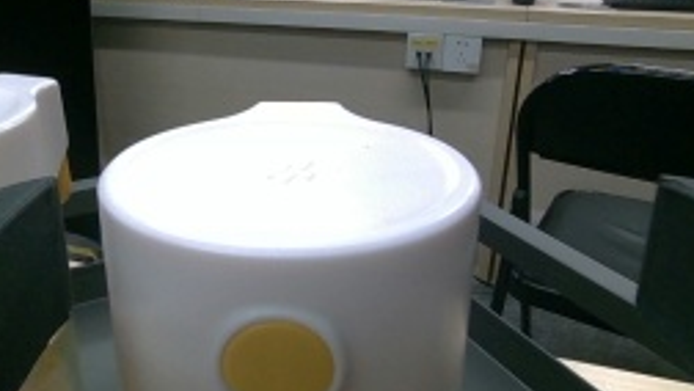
white-lidded jar visible? True or false? true
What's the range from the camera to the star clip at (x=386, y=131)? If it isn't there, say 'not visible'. not visible
